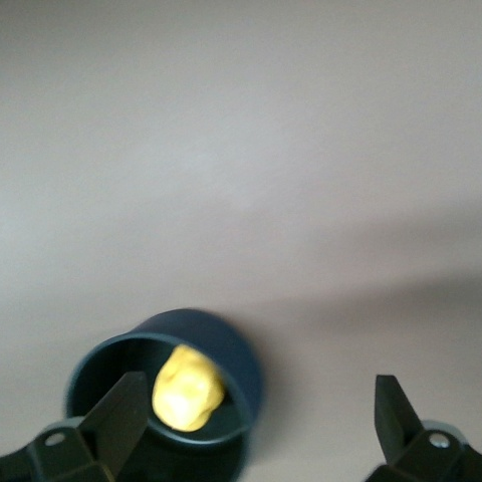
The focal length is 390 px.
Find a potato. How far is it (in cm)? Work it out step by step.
Position in the image: (190, 388)
Opposite edges: (159, 372), (214, 410)
Size in pixels = √((214 − 159)² + (410 − 372)²) = 67 px
Actual size ≈ 6.4 cm
Distance = focal length × actual size / size in pixels = 390 × 6.4 / 67 = 37.3 cm
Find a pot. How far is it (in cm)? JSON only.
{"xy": [238, 373], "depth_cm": 33.8}
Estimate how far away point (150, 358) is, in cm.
40.7
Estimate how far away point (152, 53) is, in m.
0.371
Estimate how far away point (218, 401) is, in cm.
37.3
